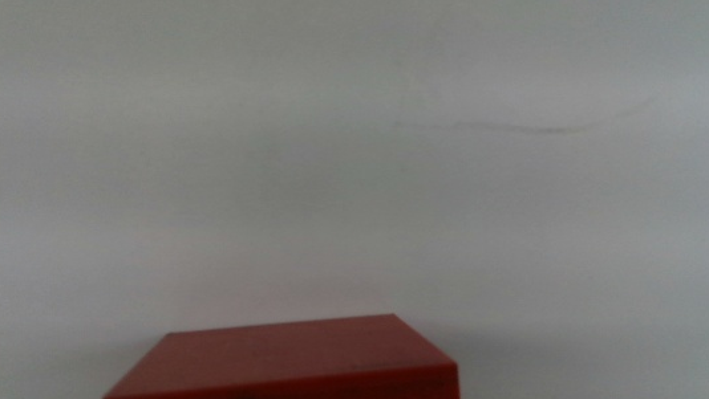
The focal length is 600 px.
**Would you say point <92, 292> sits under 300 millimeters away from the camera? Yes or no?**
Yes

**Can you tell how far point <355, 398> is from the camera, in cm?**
Its depth is about 9.1 centimeters.

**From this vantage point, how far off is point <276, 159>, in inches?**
Its depth is about 4.8 inches.

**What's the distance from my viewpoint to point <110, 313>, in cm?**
I'd estimate 12.5 centimeters.

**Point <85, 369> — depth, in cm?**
12.7 centimeters or so.

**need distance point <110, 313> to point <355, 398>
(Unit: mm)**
I get 62 millimeters.

